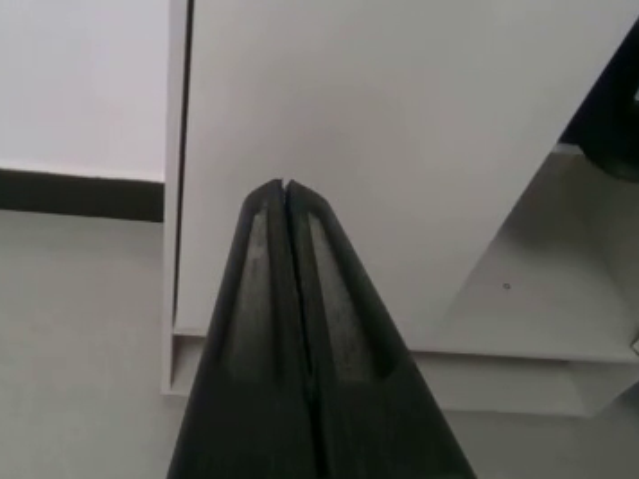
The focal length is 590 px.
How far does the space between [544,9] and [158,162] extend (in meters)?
0.54

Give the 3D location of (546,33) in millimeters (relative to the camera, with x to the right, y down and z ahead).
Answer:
(134, -123, 364)

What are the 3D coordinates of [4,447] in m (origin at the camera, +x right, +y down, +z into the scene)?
(-0.343, 0.228, 0.592)

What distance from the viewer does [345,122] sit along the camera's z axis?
0.39m

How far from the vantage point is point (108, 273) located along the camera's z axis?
2.449ft

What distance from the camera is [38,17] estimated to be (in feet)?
1.95

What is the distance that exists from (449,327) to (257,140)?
35.3 cm

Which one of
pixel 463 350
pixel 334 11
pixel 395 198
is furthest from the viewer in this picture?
pixel 463 350

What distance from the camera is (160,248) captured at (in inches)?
31.06

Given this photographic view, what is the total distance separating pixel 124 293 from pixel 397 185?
0.44 meters

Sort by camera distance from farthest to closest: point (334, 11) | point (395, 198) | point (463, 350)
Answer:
1. point (463, 350)
2. point (395, 198)
3. point (334, 11)

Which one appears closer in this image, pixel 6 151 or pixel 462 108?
pixel 462 108

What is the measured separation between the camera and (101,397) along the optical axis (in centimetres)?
65.3

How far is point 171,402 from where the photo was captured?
66.9 cm

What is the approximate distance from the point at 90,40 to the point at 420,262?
0.44m

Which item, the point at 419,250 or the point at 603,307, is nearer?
the point at 419,250

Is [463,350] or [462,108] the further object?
[463,350]

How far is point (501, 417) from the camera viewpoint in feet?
2.57

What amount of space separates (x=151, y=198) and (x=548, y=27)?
1.854 feet

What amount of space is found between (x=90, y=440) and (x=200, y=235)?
32.2cm

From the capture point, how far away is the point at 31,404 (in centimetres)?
62.6

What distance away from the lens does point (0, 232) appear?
2.438 feet

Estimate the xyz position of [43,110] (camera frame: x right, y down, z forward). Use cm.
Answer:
(-34.3, -16.1, 67.8)
